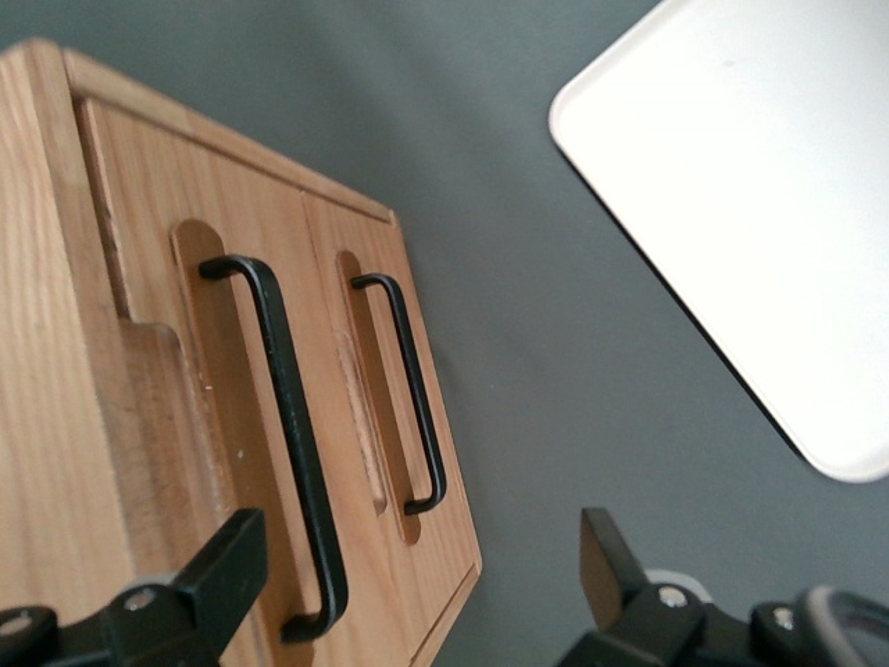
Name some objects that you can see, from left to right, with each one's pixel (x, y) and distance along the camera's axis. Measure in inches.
- wooden cabinet: [138, 403]; 7.6 in
- white tray: [742, 146]; 16.3 in

